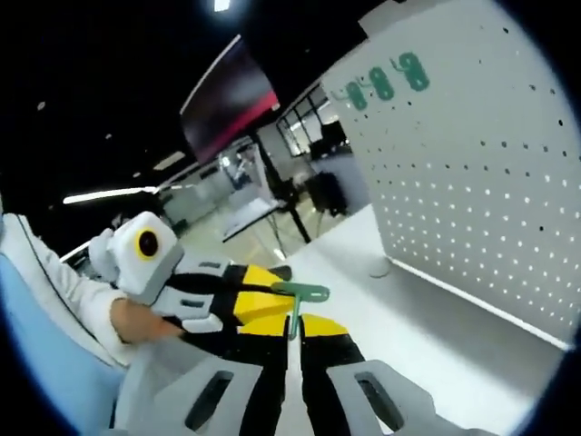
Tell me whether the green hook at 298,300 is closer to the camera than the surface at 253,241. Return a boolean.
true
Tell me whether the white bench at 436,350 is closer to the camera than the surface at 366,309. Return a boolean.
true
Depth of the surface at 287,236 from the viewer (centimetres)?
around 281.6 centimetres
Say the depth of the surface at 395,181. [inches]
around 9.8 inches
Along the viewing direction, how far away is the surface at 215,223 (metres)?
around 4.774 metres
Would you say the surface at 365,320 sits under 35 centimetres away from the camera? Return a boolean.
true
